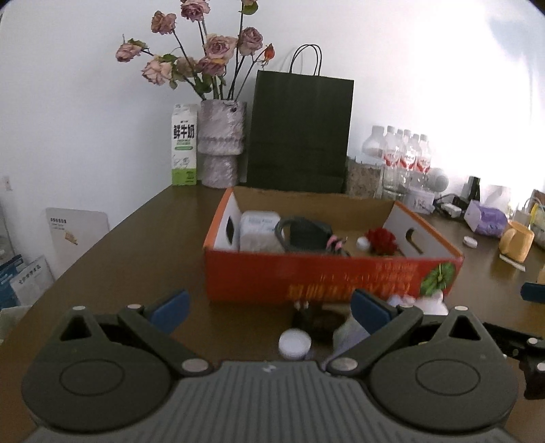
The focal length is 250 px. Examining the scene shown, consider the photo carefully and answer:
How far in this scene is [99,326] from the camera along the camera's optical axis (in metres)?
0.069

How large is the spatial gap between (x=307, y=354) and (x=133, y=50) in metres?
0.724

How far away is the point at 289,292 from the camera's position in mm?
270

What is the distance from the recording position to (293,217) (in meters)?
0.375

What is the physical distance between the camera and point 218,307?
0.276 m

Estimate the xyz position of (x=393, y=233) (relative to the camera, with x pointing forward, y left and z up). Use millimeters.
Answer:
(454, -239, -10)

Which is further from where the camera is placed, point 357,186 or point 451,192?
point 451,192

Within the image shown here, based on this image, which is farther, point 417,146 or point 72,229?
point 72,229

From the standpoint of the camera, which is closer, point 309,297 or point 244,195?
point 309,297

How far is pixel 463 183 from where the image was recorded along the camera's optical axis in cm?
73.7

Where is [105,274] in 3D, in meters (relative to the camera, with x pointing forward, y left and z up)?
(0.300, 0.232, -0.065)

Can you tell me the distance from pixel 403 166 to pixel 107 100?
1.013 meters

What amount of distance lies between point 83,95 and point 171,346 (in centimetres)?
104.7

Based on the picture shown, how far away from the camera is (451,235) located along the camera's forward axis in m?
0.519

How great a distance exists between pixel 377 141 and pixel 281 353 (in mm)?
696

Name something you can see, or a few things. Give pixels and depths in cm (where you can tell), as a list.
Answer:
- small white cap (363, 243): 42.0 cm
- white round cap (295, 343): 22.3 cm
- brown table (136, 256): 35.4 cm
- yellow mug (516, 240)
- purple tissue pack (485, 223): 52.8 cm
- milk carton (184, 145): 65.4 cm

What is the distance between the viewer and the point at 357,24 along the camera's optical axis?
0.557 metres

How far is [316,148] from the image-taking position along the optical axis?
2.050 ft
